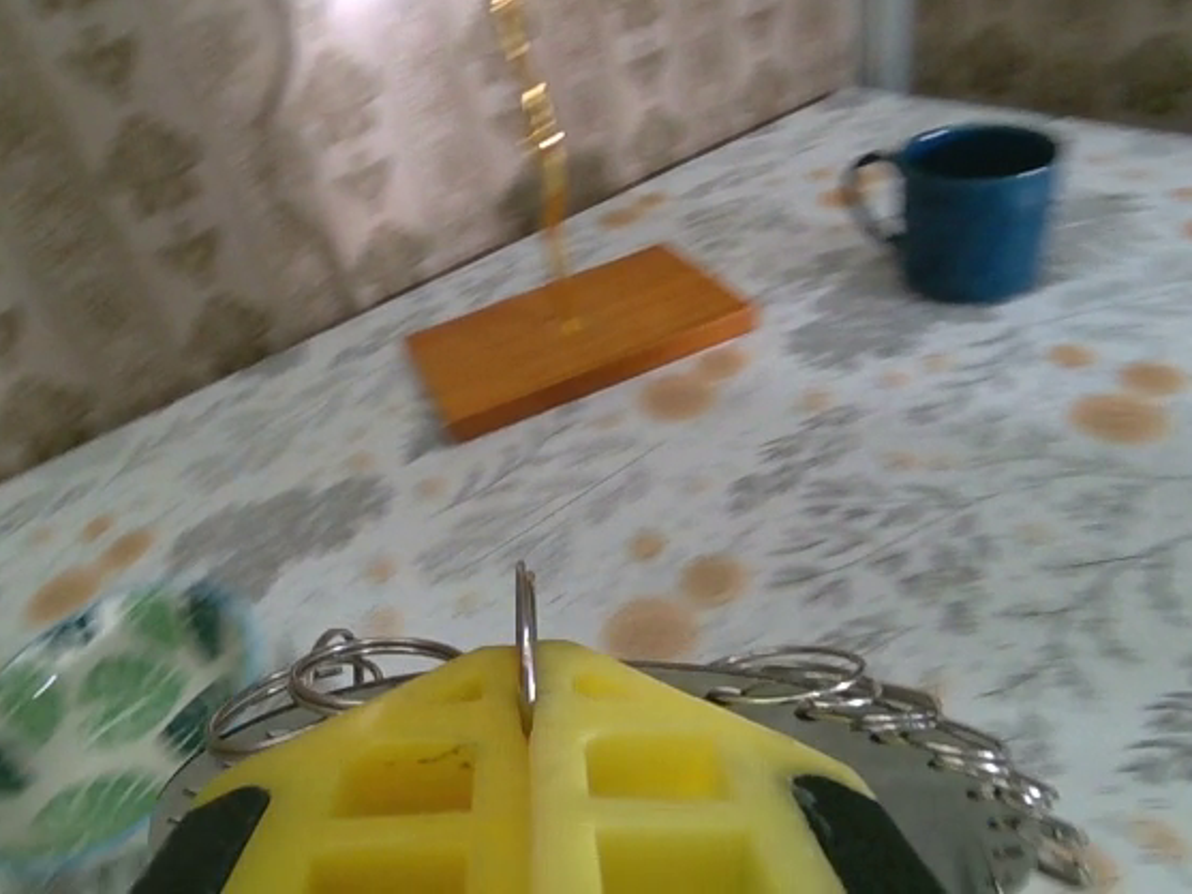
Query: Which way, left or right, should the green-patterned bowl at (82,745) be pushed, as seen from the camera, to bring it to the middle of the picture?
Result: Right
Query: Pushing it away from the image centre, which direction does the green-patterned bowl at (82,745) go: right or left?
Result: Left
